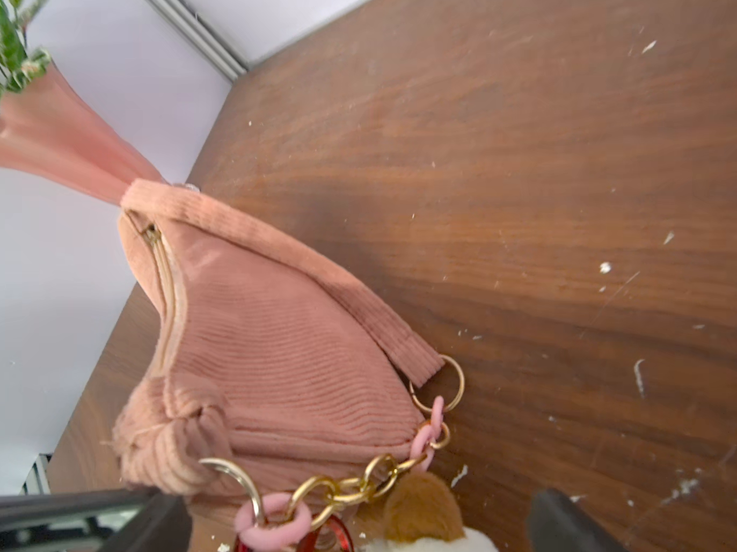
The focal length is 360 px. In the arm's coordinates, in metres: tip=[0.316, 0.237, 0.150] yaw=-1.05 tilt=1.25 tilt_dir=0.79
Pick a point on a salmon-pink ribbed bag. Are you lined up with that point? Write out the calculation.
Salmon-pink ribbed bag: at (272, 387)
Where the gripper would land, going straight down: (506, 551)
Gap right in the picture ≈ -0.053 m
Gap up in the picture ≈ 0.051 m
Picture right, in the arm's axes = (cos(yaw), sin(yaw)) = (cos(-1.05), sin(-1.05)) = (0.498, -0.867)
Picture up, in the arm's axes = (-sin(yaw), cos(yaw)) = (0.867, 0.498)
Move = gap right × picture right + gap up × picture up = -0.053 × (0.498, -0.867) + 0.051 × (0.867, 0.498) = (0.018, 0.071) m
New position = tip + move = (0.316, 0.237) + (0.018, 0.071) = (0.334, 0.308) m
Distance to move = √(0.018² + 0.071²) = 0.073 m
Lined up (within 0.02 m)? 0.073 ≥ 0.02, so no
